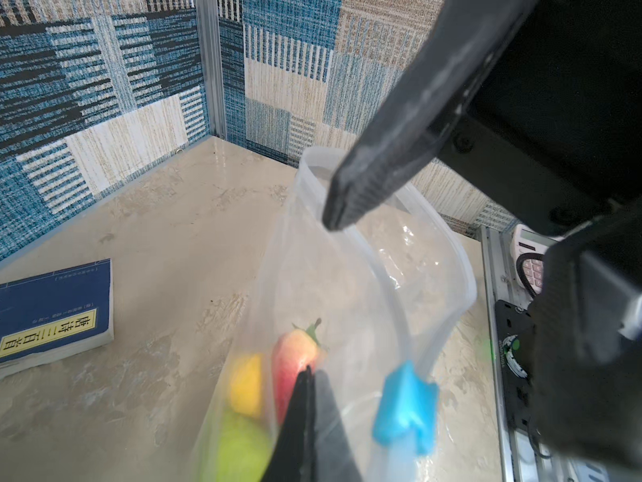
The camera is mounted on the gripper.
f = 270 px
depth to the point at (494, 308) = 48.7 cm
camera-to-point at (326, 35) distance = 52.6 cm
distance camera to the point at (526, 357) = 39.4 cm
